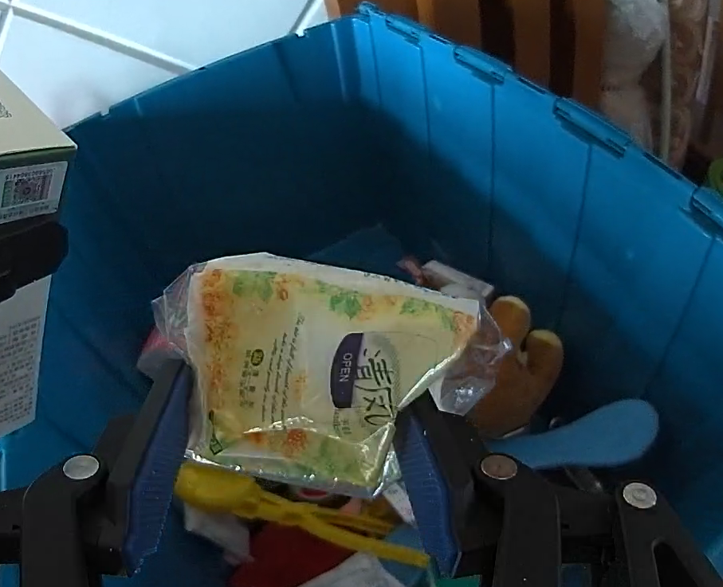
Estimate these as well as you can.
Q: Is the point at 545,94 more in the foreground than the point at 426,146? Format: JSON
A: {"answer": true}
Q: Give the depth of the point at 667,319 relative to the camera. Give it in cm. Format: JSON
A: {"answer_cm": 25.4}
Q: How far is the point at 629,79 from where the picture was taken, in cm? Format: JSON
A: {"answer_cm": 74.7}
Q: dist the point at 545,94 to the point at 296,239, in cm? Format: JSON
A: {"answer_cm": 37.4}
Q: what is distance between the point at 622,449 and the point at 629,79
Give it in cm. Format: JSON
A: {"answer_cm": 74.9}
